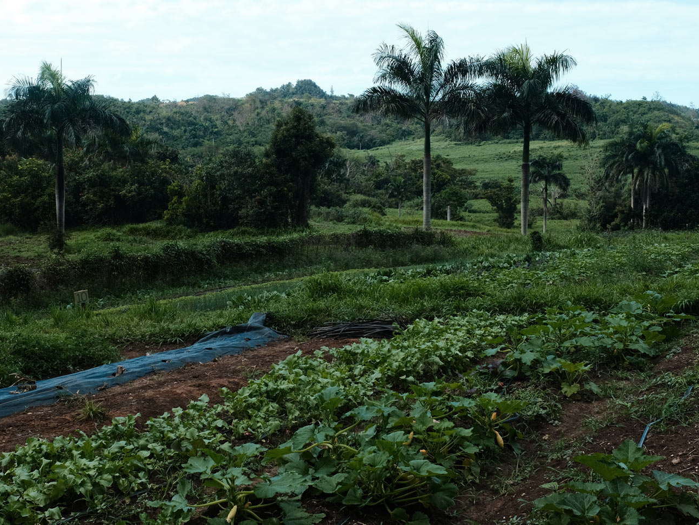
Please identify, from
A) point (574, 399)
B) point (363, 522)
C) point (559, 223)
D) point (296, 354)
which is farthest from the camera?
point (559, 223)

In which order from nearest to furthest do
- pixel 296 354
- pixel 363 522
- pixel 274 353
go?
1. pixel 363 522
2. pixel 296 354
3. pixel 274 353

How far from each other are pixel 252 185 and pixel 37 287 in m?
16.2

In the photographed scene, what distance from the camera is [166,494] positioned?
3329 millimetres

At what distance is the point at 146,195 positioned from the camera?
32107 mm

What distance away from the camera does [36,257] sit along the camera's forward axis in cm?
2129

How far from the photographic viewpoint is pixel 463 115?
26.4m

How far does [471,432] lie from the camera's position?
3.90 m

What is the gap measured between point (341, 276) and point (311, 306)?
3412 mm

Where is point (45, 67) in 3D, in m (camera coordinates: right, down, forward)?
(-11.43, -7.33, 23.49)

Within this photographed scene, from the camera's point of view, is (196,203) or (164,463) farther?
(196,203)

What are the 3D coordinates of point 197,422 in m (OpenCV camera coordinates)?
(-0.99, 1.04, 4.11)

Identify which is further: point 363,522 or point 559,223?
point 559,223

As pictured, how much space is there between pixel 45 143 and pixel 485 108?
711 inches

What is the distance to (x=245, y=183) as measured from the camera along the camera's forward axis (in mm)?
29607

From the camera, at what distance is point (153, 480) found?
11.5 ft

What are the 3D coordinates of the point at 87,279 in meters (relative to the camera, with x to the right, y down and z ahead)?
(-6.32, 0.40, 15.09)

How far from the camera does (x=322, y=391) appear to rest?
4.07 m

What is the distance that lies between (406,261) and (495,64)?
33.1ft

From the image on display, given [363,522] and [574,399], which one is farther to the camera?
[574,399]

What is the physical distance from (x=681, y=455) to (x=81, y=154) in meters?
36.5

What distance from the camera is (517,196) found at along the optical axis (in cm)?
4397

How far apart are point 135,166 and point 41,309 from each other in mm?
21127
